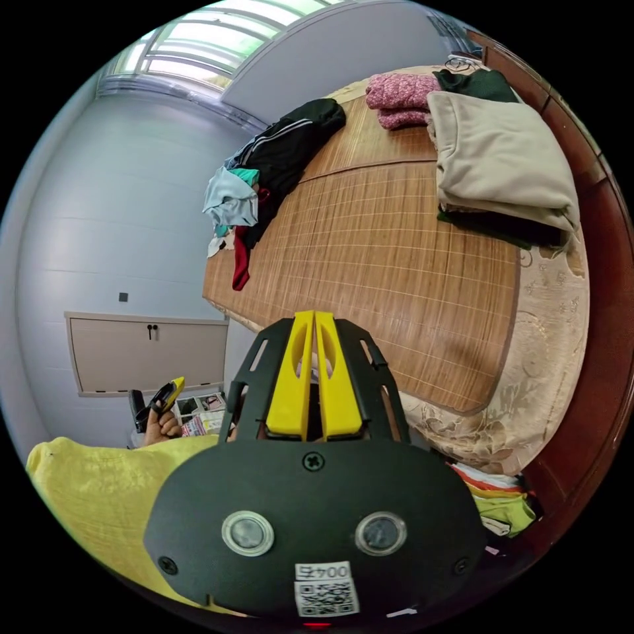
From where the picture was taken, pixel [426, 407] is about 457mm away.
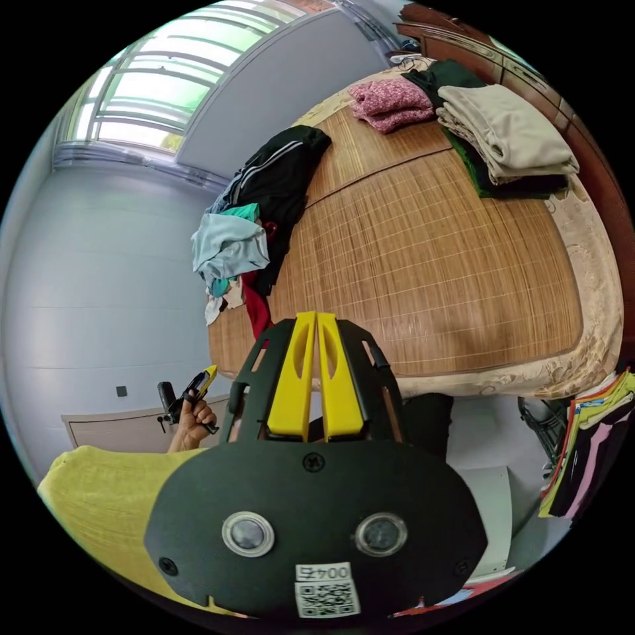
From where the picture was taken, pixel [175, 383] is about 1767mm away.
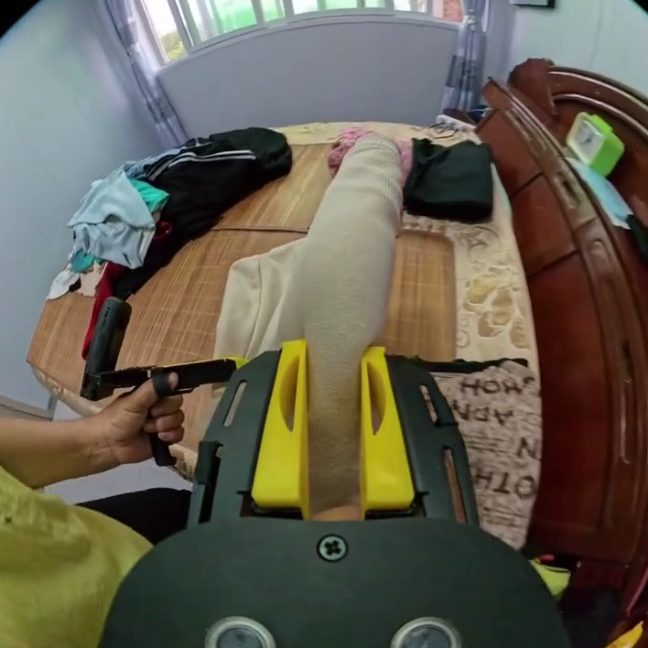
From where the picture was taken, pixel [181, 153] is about 941mm away.
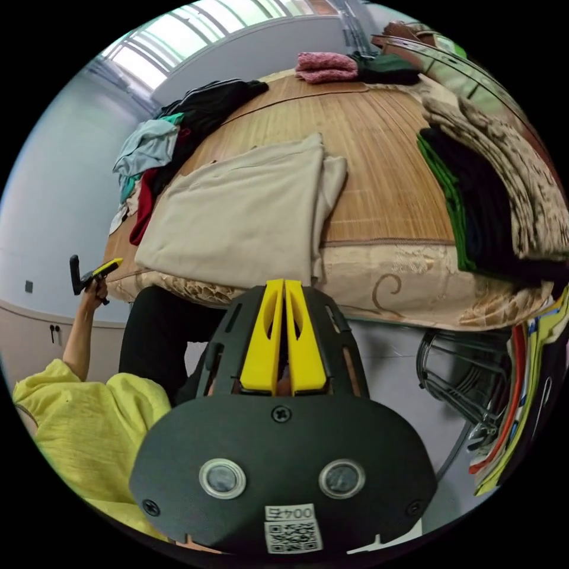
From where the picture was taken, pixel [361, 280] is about 290mm away.
